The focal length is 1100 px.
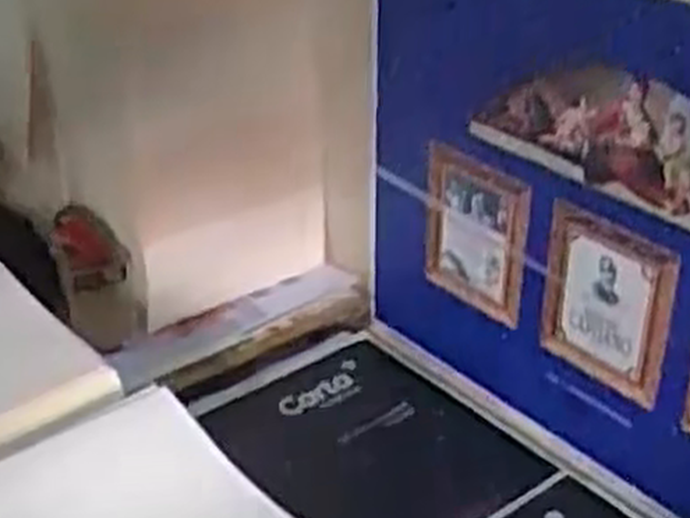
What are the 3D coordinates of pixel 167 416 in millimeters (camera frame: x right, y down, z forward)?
(-103, 92, 634)

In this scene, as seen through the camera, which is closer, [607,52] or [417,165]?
[607,52]

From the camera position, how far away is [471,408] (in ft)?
3.606

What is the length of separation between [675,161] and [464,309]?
13.03 inches

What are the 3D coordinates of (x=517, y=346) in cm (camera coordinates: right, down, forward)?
(17.2, 8.8, 109.7)

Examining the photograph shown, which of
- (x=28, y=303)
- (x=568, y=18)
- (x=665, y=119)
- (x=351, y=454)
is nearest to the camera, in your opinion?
(x=28, y=303)

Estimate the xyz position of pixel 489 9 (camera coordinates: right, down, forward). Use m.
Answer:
(0.136, -0.234, 1.038)

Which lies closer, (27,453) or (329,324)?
(27,453)

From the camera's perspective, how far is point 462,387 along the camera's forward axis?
1.140 meters

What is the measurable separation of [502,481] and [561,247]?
0.737ft

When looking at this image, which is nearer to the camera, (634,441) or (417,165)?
(634,441)

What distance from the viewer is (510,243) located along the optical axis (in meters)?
1.070

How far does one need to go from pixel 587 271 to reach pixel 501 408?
193mm

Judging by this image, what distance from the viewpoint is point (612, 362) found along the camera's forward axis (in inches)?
38.89

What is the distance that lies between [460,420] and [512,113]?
307 millimetres

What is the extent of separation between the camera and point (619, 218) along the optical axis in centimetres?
95.7

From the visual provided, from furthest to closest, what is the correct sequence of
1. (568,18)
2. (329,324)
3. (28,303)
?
(329,324)
(568,18)
(28,303)

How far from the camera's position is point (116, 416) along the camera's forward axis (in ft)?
2.076

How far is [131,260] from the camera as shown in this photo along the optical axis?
1103 millimetres

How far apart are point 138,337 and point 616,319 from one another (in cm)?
51.8

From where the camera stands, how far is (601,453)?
101.9 centimetres

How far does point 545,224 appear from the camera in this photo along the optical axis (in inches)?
40.48

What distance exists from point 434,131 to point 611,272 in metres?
0.272
